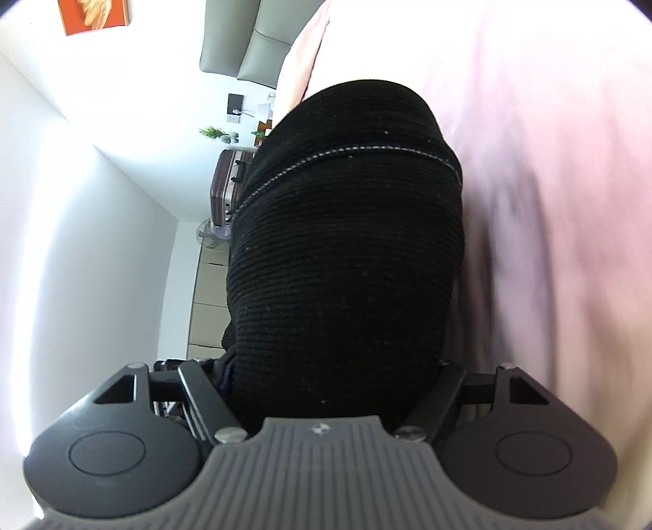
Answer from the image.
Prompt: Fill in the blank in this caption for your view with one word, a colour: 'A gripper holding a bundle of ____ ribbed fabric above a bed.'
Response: Black

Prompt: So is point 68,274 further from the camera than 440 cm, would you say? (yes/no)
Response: no

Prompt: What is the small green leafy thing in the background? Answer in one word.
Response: Plant

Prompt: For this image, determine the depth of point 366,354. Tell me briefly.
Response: Approximately 8.4 cm.

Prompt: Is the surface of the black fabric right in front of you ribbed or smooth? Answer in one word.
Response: Ribbed

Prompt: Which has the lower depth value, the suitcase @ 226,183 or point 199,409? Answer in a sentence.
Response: It's point 199,409.

